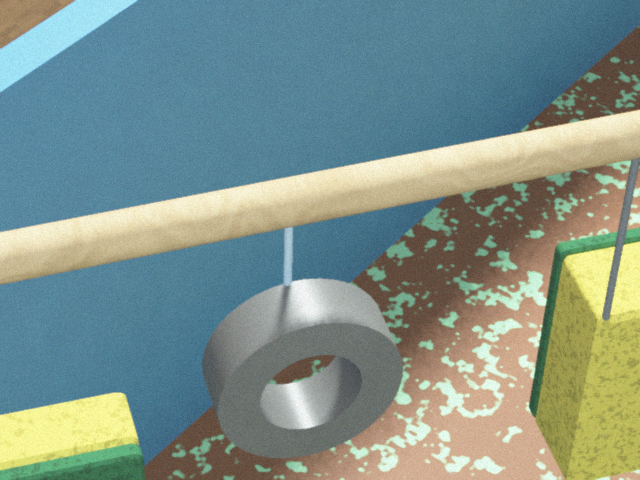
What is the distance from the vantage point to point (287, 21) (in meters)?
0.883

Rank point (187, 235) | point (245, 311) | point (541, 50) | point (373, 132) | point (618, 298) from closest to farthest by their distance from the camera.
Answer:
point (187, 235)
point (245, 311)
point (618, 298)
point (373, 132)
point (541, 50)

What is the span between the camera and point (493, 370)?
1.028m

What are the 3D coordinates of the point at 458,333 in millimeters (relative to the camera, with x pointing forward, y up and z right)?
(1049, -54, 80)

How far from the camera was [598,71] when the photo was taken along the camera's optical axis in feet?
4.042

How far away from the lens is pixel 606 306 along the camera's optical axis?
59.0cm

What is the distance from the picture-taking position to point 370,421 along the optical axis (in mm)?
562

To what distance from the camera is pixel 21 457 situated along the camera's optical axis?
525mm

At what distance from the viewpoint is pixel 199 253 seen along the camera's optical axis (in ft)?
3.005

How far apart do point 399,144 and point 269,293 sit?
0.520 meters

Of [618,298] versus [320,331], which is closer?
[320,331]

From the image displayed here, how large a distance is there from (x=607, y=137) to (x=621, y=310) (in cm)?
8.6

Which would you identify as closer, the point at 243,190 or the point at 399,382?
the point at 243,190

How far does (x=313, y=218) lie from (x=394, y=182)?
2.5 centimetres

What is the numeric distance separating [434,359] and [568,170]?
509 millimetres

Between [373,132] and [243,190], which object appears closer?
[243,190]

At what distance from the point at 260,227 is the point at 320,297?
3.7cm

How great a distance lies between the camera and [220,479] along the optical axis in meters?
0.966

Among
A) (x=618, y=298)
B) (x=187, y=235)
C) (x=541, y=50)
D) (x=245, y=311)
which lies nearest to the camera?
(x=187, y=235)

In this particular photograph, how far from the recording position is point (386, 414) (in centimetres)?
100.2

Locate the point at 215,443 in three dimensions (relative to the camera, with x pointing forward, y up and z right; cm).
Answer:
(98.4, -11.1, -5.7)

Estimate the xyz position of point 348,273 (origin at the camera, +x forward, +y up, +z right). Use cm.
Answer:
(106.9, -2.0, 1.7)

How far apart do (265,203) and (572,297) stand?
0.150m
